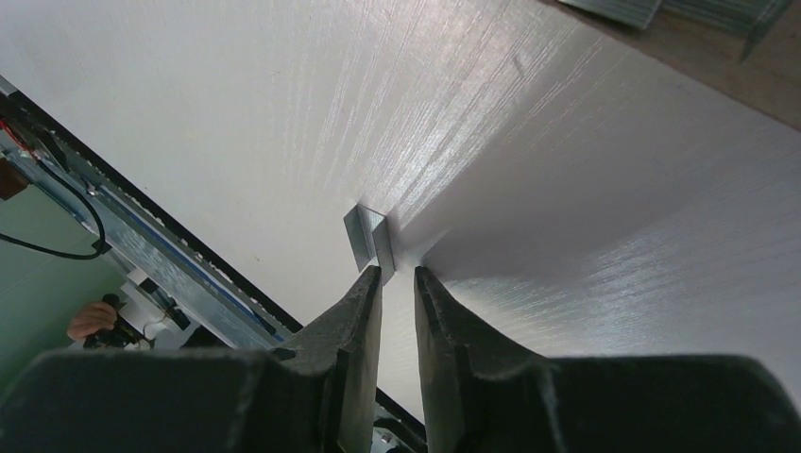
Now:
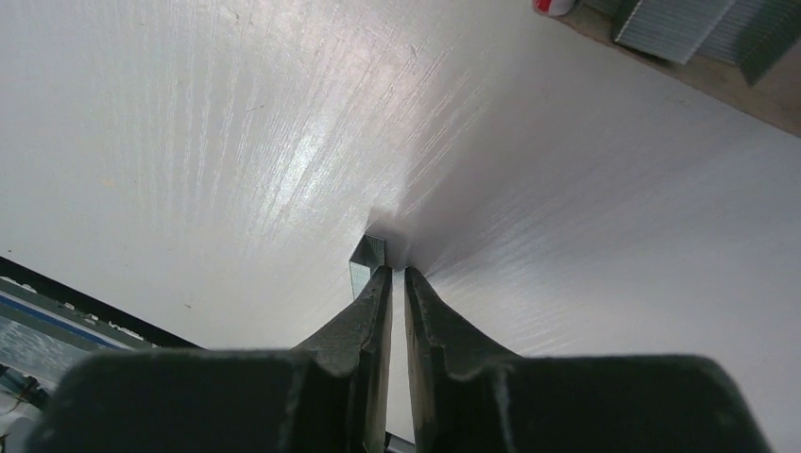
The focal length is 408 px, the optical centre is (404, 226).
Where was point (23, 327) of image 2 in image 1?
[161, 255]
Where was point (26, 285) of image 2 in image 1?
[158, 219]
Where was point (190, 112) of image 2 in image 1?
[233, 75]
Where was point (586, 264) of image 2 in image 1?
[592, 283]
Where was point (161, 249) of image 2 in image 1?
[233, 201]
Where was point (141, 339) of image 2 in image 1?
[230, 281]
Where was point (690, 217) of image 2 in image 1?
[711, 243]
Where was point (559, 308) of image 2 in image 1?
[570, 330]
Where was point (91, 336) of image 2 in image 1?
[199, 271]
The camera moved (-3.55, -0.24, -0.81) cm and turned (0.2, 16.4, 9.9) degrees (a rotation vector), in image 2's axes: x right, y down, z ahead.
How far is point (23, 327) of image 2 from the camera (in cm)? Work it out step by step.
Match in image 1: (161, 255)
Lens distortion: small
Without the rotation = (161, 255) rotated by (-0.2, -16.4, -9.9) degrees = (-23, 328)
Shift in x = -23 - 23 = -46 px
Pixels from centre = -23 - 404 = -427 px
Depth = (focal length * move right - pixels from centre * move ahead) / shift = (408 * (-3.55) - (-427) * (-0.81)) / (-46) = (-1448.4 - 345.87) / (-46) = -1794.27 / (-46) = 39.0 cm
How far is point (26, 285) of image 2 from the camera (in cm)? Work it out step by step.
Match in image 1: (158, 219)
Lens distortion: small
Without the rotation = (158, 219) rotated by (-0.2, -16.4, -9.9) degrees = (-37, 284)
Shift in x = -37 - 26 = -63 px
Pixels from centre = -37 - 404 = -441 px
Depth = (focal length * move right - pixels from centre * move ahead) / shift = (408 * (-3.55) - (-441) * (-0.81)) / (-63) = (-1448.4 - 357.21) / (-63) = -1805.61 / (-63) = 28.7 cm
